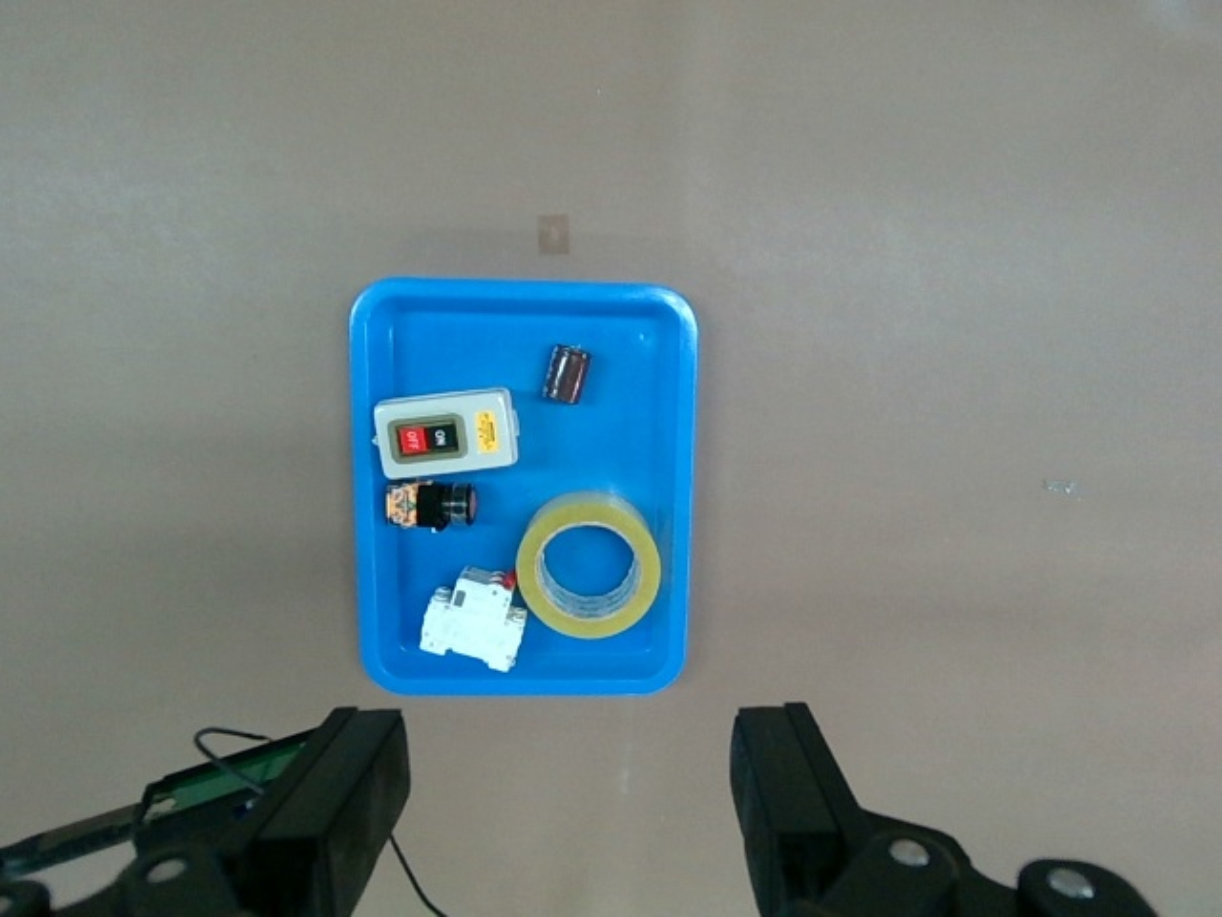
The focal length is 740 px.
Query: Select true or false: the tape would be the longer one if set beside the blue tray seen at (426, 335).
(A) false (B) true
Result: A
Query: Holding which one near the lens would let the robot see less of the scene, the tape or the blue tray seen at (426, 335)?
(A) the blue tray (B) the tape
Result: A
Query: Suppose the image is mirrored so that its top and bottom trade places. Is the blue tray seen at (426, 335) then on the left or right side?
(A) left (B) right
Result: A
